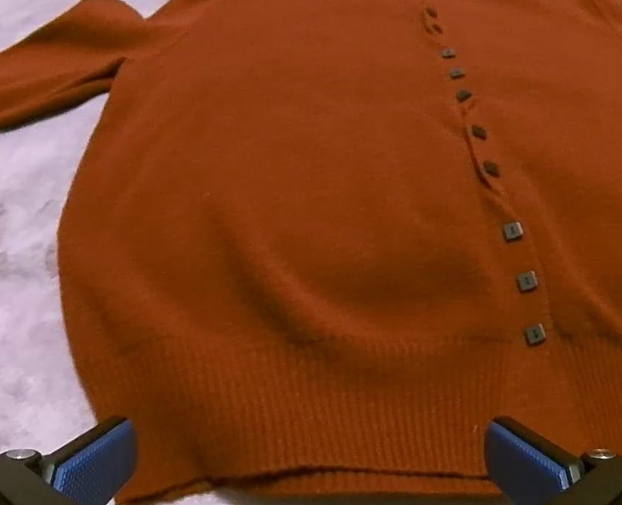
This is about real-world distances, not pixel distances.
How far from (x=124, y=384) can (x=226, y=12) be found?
0.324m

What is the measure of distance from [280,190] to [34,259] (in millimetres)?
147

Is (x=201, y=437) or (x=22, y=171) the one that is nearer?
(x=201, y=437)

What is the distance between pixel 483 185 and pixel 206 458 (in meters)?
0.203

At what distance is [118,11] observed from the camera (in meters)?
0.418

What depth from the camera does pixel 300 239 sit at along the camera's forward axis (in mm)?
271

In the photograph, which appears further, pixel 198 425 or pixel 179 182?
pixel 179 182

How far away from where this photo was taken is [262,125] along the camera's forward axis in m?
0.322

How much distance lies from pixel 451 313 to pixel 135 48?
1.030ft

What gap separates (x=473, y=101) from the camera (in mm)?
340

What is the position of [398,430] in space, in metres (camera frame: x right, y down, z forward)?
(0.038, 0.076, 0.223)

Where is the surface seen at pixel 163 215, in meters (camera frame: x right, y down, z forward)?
(-0.078, -0.020, 0.282)

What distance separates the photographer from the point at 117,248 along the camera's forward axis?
0.269 meters

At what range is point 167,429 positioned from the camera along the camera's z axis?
0.219 metres

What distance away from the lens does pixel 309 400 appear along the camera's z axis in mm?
229

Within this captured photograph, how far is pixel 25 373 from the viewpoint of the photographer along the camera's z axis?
0.800 feet

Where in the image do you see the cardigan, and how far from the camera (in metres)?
(343, 188), 0.292 metres

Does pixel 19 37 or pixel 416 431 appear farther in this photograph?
pixel 19 37
